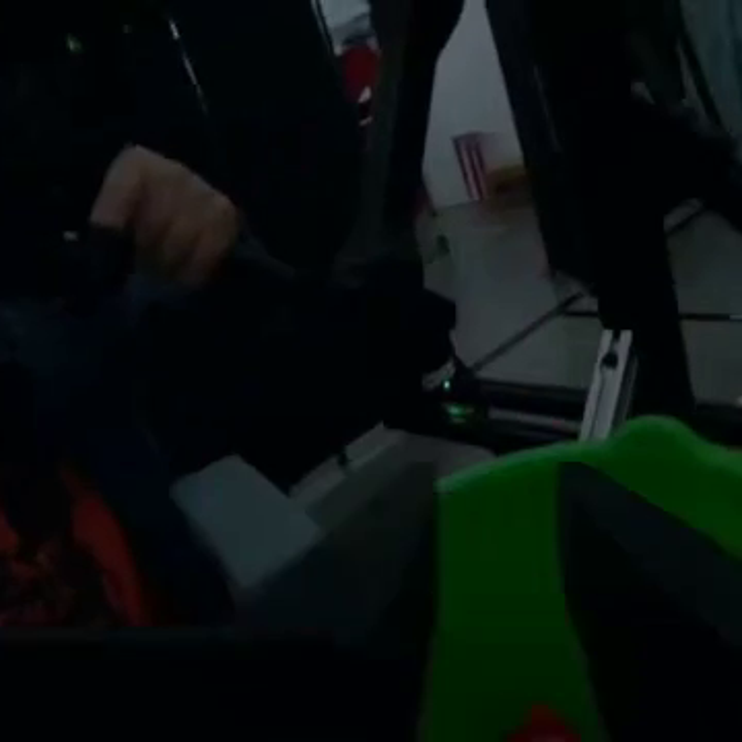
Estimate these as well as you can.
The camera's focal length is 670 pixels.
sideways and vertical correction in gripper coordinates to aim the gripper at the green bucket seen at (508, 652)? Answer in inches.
0.6 inches right, 4.9 inches down
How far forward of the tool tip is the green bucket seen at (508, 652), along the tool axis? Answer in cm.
About 9.8 centimetres
